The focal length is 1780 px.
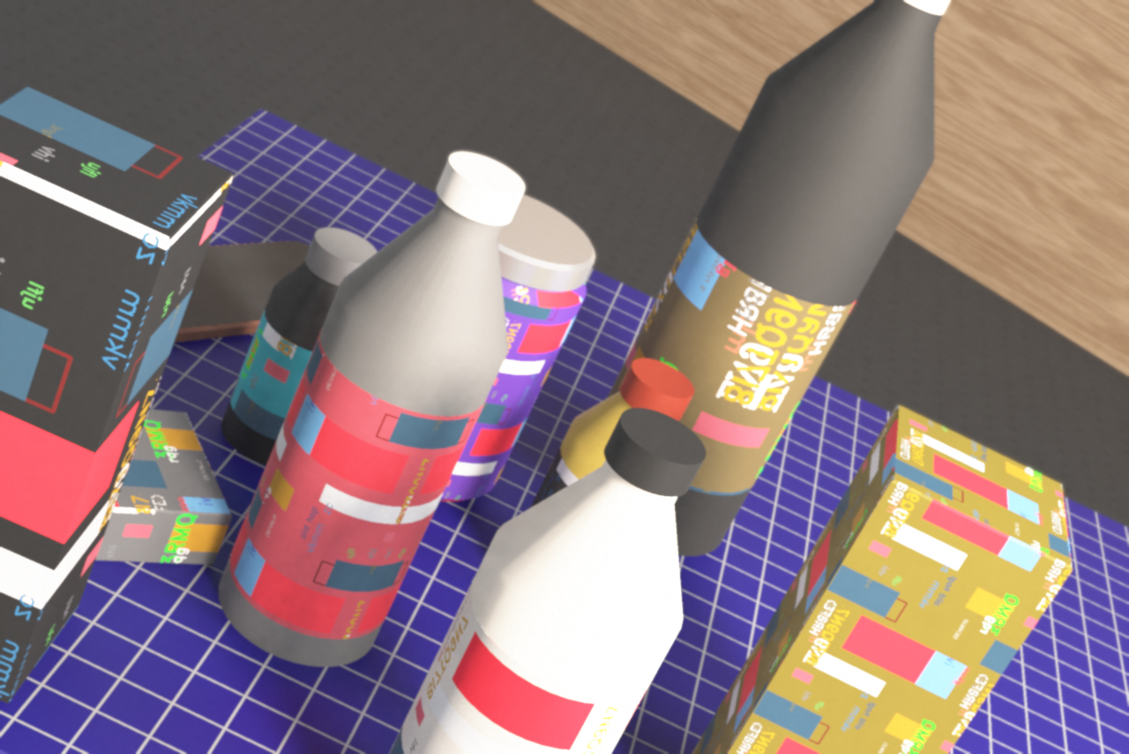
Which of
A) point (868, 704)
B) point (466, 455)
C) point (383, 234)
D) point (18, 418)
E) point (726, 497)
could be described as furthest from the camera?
point (383, 234)

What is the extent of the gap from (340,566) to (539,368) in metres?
0.176

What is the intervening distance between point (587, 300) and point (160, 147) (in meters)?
0.553

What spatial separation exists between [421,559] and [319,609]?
11.4 centimetres

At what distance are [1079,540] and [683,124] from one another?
2.502 m

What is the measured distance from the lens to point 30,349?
568 millimetres

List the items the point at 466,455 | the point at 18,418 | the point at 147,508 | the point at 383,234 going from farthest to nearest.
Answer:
1. the point at 383,234
2. the point at 466,455
3. the point at 147,508
4. the point at 18,418

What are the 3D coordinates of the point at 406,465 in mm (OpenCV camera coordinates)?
(-60, 34, 673)

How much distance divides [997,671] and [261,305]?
0.450m

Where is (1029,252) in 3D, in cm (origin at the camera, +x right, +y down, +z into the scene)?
(89.4, -23.8, 341.3)

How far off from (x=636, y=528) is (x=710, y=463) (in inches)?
12.58

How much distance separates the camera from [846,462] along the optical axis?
108.2 centimetres

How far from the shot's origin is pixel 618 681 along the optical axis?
0.573 metres

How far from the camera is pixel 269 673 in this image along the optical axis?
70.3 cm

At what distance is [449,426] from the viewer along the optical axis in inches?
26.41

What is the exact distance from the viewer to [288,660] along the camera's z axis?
71.4cm

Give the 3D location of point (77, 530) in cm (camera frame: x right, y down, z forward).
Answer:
(-16.8, 5.3, 61.1)

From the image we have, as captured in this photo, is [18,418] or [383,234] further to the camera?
[383,234]

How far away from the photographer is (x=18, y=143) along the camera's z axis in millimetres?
558

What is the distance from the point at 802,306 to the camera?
2.751 feet

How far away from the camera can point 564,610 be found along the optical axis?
561 mm

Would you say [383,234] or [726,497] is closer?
[726,497]

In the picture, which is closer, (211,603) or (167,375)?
(211,603)
